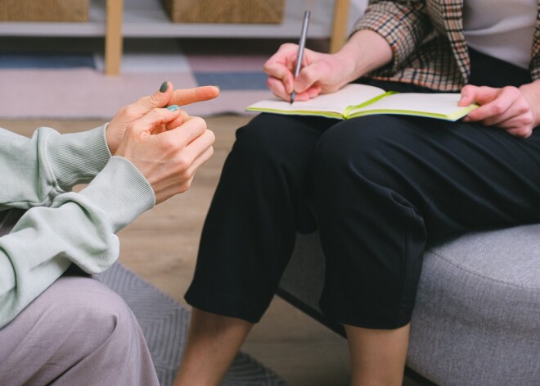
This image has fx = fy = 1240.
Longest visible extent of the open notebook seen at 369,103? I need it in metres.

~0.28 m

Camera distance of the black pen seen at 301,48? I need it in metres.

~1.57 m

Depth reading at the open notebook seen at 369,103? I need it in metres.

~1.55 m

